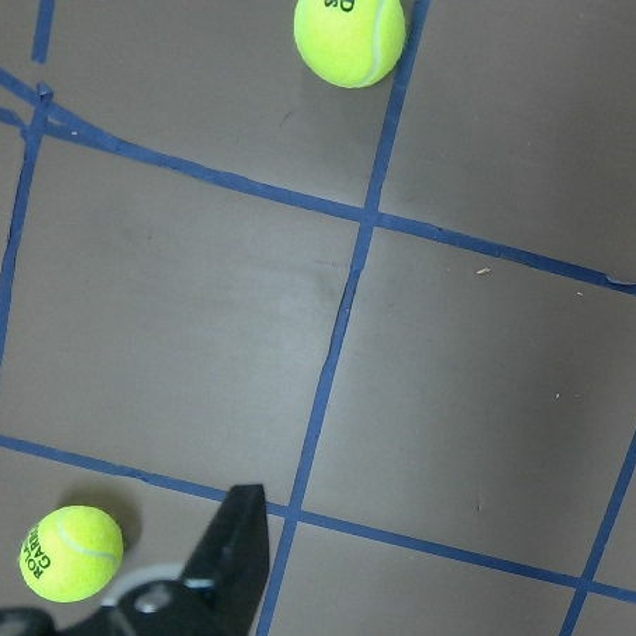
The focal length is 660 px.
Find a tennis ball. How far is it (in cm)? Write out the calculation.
Location: (70, 554)
Edge pixels: (39, 522), (104, 586)
Span in the image = √((104 - 39)² + (586 - 522)²) = 91 px
Physical span ≈ 6.4 cm
Distance from the camera = focal length · physical span / span in the image = 660 · 6.4 / 91 = 46.4 cm
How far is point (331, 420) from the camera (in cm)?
49.4
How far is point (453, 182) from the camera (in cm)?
45.5
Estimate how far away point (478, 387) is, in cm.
48.8
